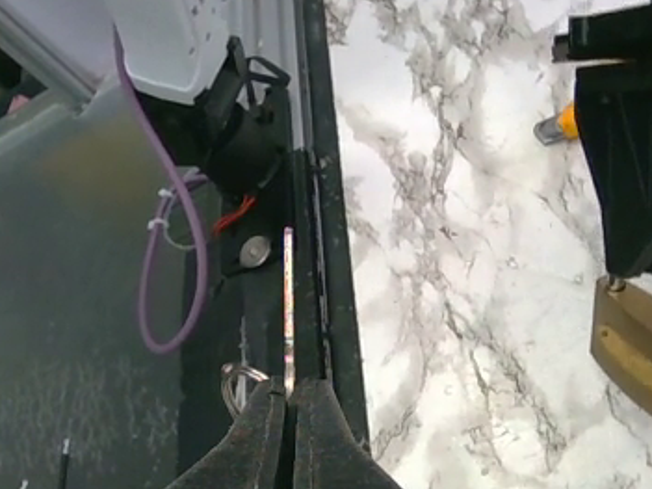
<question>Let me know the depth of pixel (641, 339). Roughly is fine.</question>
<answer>Depth: 31cm.</answer>
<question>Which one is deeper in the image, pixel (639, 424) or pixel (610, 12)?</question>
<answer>Pixel (639, 424), it's more distant.</answer>
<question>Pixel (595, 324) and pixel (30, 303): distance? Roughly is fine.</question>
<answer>Estimated: 58cm.</answer>
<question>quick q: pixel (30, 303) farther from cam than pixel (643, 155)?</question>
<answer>Yes.</answer>
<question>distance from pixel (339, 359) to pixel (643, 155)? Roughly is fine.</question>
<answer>Roughly 28cm in a straight line.</answer>
